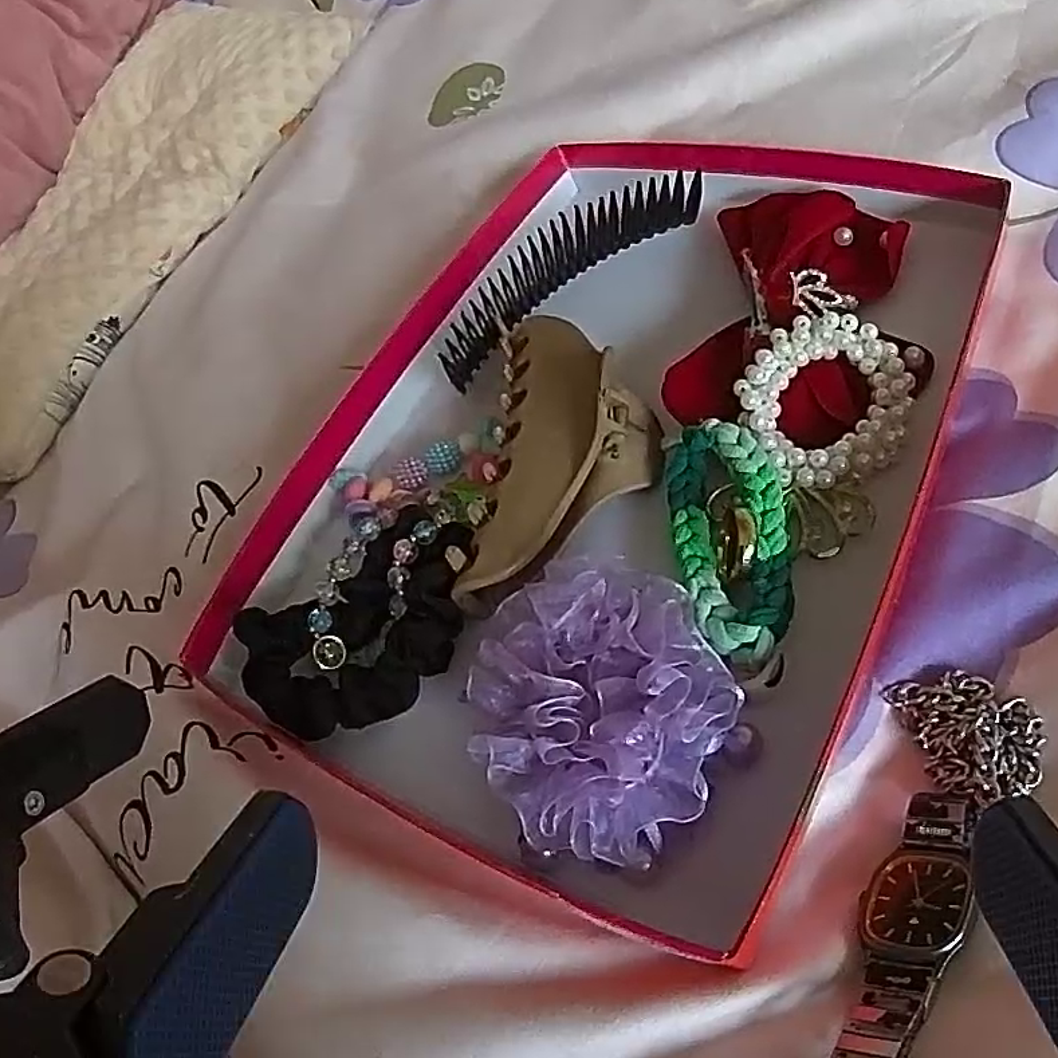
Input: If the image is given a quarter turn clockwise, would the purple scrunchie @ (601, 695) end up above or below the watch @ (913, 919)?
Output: above
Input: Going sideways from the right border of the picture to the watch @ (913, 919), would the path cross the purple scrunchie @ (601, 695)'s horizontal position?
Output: no
